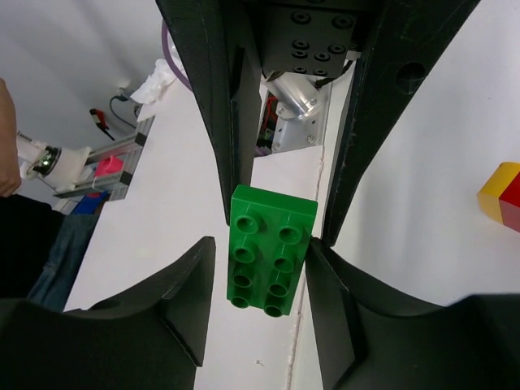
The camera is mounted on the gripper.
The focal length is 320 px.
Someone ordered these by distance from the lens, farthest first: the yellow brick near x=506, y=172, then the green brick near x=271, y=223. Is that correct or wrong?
correct

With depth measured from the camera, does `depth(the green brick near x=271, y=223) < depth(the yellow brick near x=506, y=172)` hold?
yes

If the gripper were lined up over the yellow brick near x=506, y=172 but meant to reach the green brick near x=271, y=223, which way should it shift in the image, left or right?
left

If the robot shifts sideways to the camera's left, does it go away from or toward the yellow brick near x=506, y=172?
away from

